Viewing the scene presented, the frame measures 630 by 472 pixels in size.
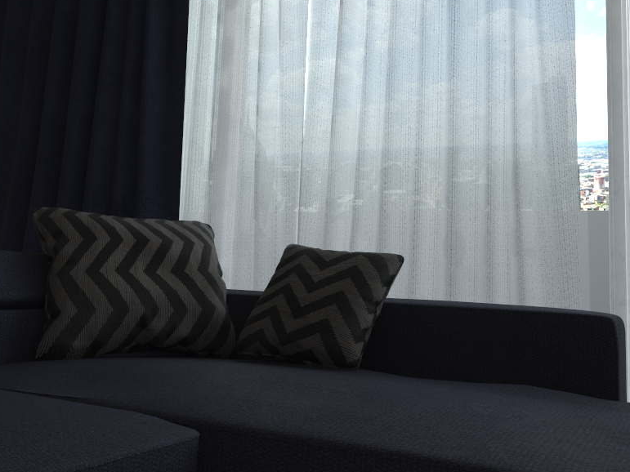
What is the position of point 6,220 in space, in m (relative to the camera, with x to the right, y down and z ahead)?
(-1.57, -0.08, 3.72)

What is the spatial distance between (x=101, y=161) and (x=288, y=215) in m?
1.04

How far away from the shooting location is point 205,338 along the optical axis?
218 cm

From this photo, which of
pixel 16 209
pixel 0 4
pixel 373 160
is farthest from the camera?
pixel 0 4

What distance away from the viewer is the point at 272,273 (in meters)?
3.06

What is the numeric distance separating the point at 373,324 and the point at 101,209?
1904 mm

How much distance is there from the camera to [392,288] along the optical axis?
2.79 metres

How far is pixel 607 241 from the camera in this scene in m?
2.52

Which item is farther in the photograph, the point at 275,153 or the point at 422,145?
the point at 275,153

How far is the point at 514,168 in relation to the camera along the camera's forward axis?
2.55 m

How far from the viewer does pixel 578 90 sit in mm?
2599

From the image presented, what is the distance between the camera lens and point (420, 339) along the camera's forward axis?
204cm

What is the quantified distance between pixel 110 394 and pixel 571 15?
6.57 feet

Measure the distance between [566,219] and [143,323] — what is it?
1.45m

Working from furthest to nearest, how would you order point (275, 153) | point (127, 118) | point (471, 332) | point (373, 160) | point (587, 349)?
point (127, 118) → point (275, 153) → point (373, 160) → point (471, 332) → point (587, 349)

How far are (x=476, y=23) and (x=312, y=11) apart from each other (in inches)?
28.7

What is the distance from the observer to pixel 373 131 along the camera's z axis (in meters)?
2.90

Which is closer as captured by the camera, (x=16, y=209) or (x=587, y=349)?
(x=587, y=349)

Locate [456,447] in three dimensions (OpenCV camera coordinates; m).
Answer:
(0.22, 0.33, 1.17)

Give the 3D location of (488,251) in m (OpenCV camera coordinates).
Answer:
(0.62, 0.06, 2.60)

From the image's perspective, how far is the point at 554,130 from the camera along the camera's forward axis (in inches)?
99.3

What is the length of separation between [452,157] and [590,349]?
1032 mm

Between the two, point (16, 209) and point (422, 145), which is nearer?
point (422, 145)
